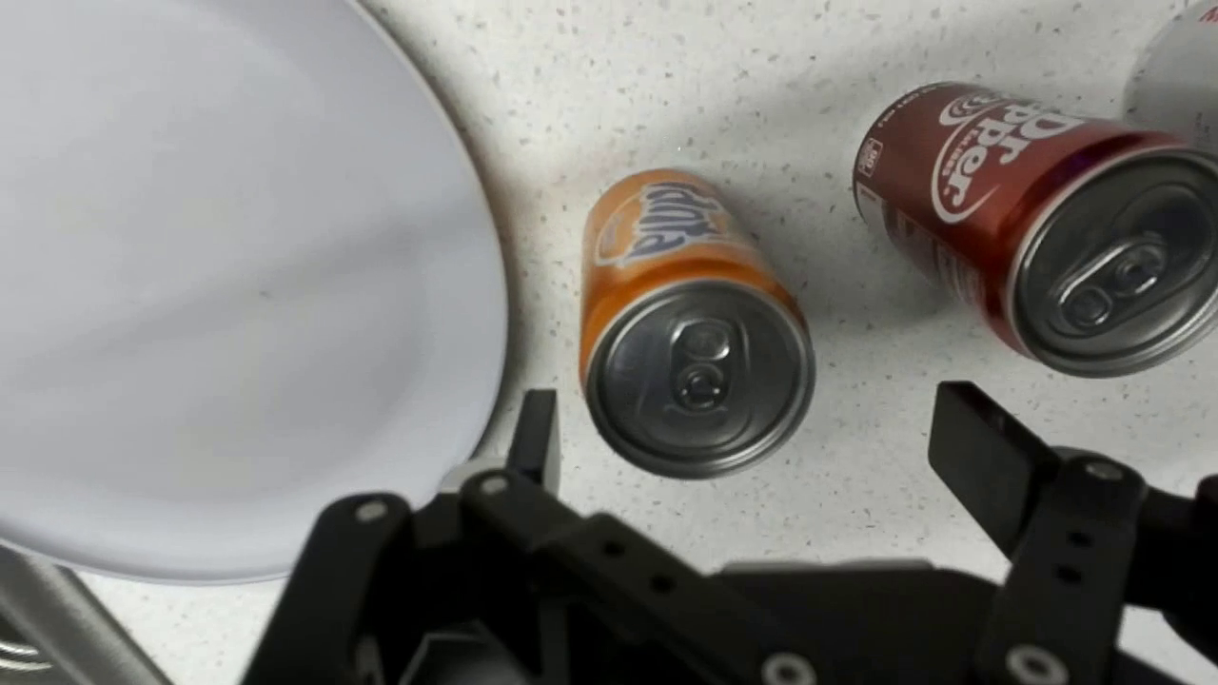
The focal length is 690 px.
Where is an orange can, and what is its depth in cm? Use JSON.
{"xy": [696, 345], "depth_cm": 15.9}
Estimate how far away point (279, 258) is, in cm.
24.8
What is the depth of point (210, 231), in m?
0.243
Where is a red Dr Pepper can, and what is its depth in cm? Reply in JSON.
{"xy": [1047, 207], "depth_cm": 14.8}
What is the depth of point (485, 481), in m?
0.113
